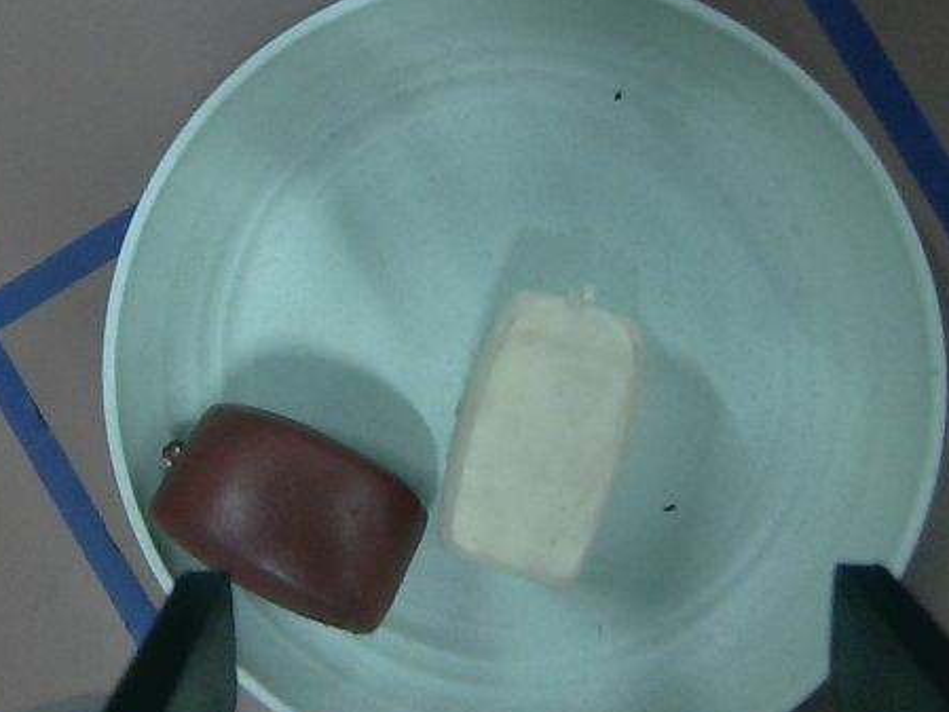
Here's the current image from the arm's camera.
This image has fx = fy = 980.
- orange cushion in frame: NO
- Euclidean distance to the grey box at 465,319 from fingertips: Not in the image
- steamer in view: NO
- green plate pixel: 780,195
